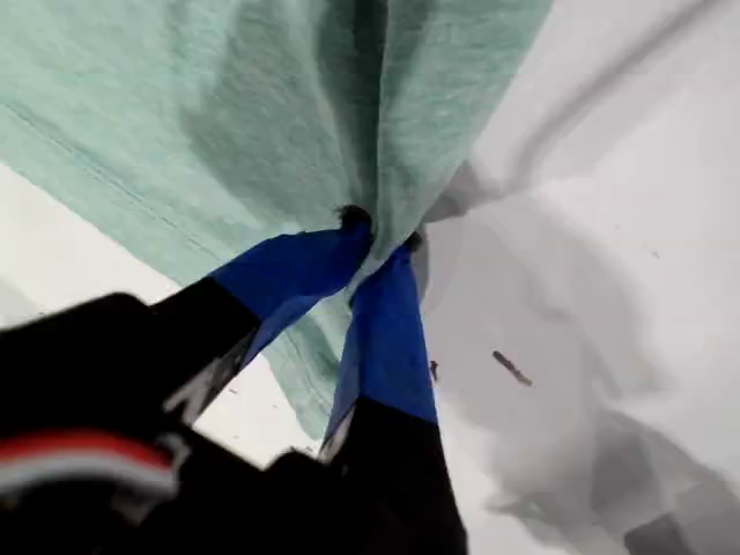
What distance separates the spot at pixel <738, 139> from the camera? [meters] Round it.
The spot at pixel <738, 139> sits about 0.10 m away.
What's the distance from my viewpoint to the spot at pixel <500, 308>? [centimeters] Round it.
It's roughly 15 cm from the lens.
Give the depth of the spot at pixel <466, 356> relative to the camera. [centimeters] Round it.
Looks like 16 cm.
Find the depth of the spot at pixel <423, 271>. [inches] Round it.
The spot at pixel <423, 271> sits about 6 in away.
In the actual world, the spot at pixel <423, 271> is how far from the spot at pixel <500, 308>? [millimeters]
Straight line: 22 mm.
